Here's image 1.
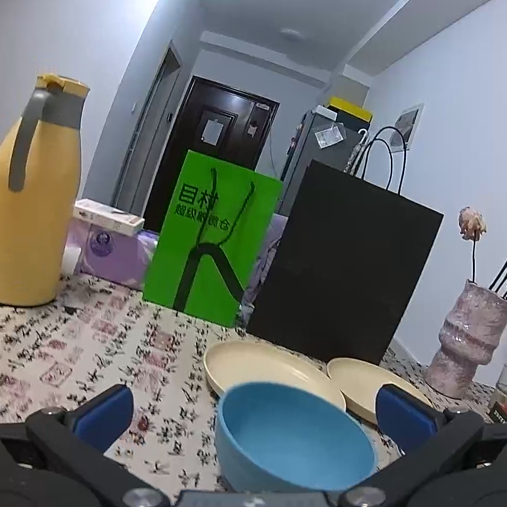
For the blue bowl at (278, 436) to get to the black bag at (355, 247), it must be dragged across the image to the right.
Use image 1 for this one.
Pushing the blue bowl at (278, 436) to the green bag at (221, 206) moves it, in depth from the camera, farther
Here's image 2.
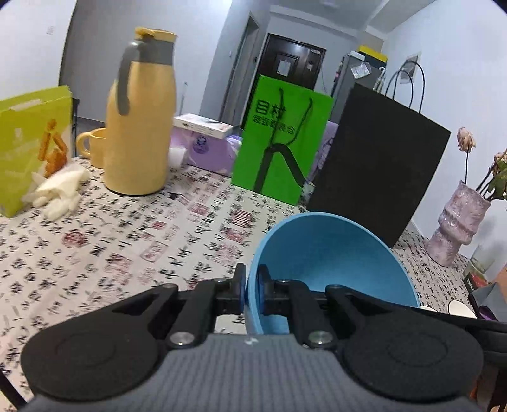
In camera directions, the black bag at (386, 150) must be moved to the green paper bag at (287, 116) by 227 millimetres to the left, 77 millimetres up and 37 millimetres forward.
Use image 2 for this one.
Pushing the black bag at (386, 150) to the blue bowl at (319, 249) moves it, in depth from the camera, closer
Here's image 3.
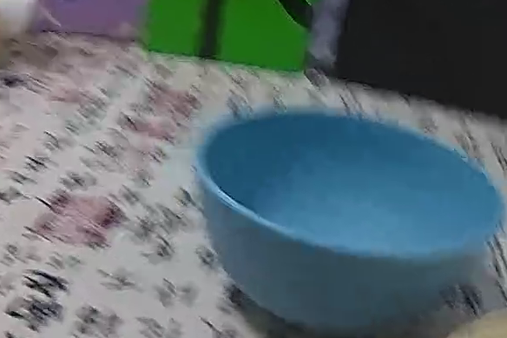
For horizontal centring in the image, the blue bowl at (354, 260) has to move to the left.
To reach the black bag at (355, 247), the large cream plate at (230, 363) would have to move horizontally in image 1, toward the right.
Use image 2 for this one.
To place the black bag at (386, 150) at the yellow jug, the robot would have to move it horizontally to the left in the image.
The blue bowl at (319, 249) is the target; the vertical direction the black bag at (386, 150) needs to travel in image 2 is down.
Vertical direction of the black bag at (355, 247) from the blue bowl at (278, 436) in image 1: up
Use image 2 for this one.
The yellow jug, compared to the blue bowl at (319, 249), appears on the left side in the image.
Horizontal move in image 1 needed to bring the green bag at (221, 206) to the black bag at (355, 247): right.
